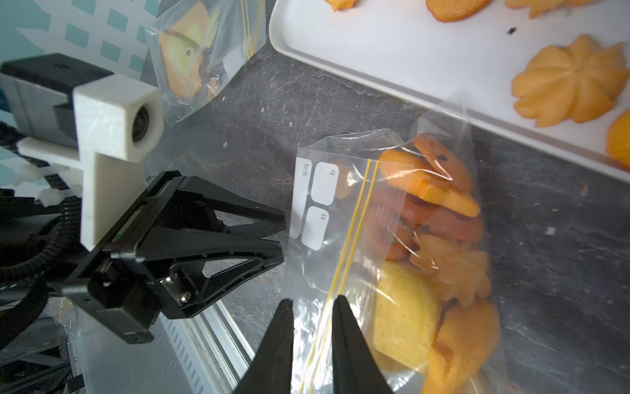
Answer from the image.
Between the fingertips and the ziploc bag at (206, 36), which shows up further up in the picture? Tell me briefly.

The ziploc bag at (206, 36) is further up in the picture.

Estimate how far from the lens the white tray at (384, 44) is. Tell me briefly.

17.9 cm from the camera.

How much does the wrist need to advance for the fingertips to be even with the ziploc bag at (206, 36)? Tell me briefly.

Approx. 30.9 cm.

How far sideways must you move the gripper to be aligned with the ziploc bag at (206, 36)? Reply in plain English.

14.9 cm to the left to line up with the ziploc bag at (206, 36).

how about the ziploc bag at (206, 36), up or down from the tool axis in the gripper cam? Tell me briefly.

Up, in its own frame.

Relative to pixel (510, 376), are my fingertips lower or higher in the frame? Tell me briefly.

The fingertips are higher in the frame.

